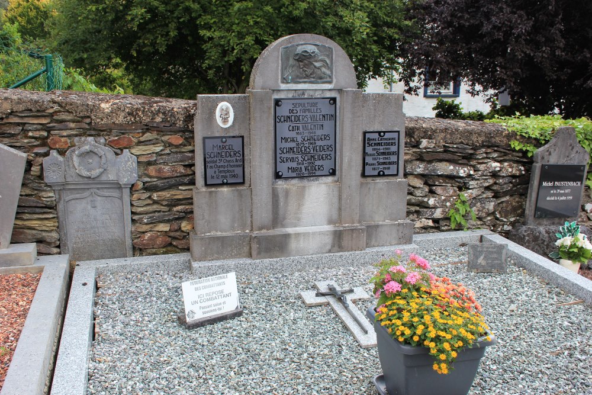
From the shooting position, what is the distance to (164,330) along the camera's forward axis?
4.10 m

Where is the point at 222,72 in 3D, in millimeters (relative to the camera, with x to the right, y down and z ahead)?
(-1589, -2715, 10750)

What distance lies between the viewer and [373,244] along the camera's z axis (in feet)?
19.5

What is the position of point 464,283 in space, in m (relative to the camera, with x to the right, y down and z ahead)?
(1.76, 0.90, 5.16)

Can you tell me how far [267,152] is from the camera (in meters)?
5.34

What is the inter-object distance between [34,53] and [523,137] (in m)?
8.74

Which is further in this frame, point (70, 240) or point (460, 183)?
point (460, 183)

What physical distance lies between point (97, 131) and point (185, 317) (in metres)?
2.34

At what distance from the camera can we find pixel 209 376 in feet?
11.4

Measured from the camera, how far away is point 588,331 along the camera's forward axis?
4.18 metres

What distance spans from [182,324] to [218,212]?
4.88 ft

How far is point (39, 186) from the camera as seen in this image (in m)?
5.21

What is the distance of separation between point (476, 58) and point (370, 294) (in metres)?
6.62

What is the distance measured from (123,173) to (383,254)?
306 cm

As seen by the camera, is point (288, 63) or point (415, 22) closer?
point (288, 63)

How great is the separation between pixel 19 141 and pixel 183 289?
2518 millimetres

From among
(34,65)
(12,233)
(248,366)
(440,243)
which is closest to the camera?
(248,366)

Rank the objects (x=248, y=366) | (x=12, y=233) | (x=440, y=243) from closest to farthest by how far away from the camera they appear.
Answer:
(x=248, y=366), (x=12, y=233), (x=440, y=243)

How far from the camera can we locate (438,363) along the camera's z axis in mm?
2855

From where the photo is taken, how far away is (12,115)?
5.06m

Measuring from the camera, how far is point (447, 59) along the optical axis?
9.68m

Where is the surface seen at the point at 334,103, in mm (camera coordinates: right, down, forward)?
(425, -1040, 5500)

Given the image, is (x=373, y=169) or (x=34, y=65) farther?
(x=34, y=65)
